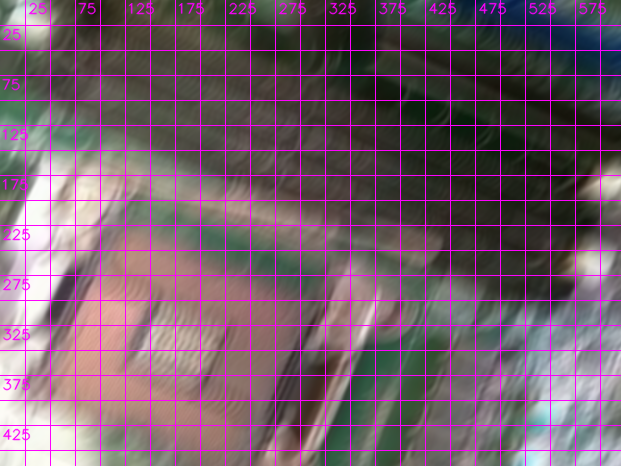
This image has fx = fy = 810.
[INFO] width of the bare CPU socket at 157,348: 5.8 centimetres.
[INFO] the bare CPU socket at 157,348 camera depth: 20.2 centimetres.
